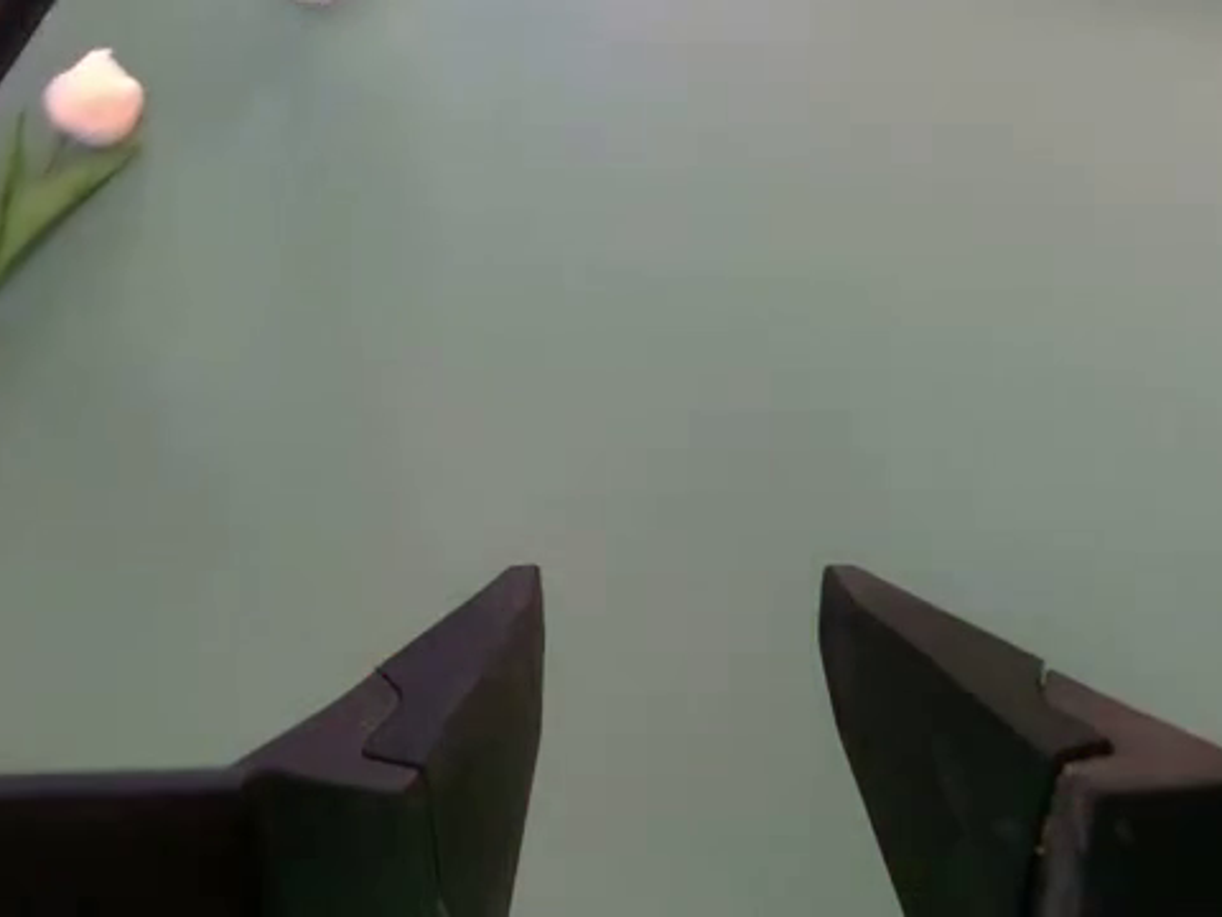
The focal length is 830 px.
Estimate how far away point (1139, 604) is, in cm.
22.8
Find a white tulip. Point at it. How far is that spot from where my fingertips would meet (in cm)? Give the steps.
Where the fingertips would meet: at (703, 601), depth ≈ 10.9 cm
White tulip: at (92, 92), depth ≈ 40.9 cm
Forward = object depth - fingertip depth = 40.9 - 10.9 = 30.0 cm
Right of the fingertips ≈ -27.5 cm
Down from the fingertips ≈ -20.1 cm
Distance = sqrt(forward^2 + right^2 + down^2) = sqrt(30.0^2 + (-27.5)^2 + (-20.1)^2) = 45.4 cm
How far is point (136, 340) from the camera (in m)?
0.39
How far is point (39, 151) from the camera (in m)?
0.43
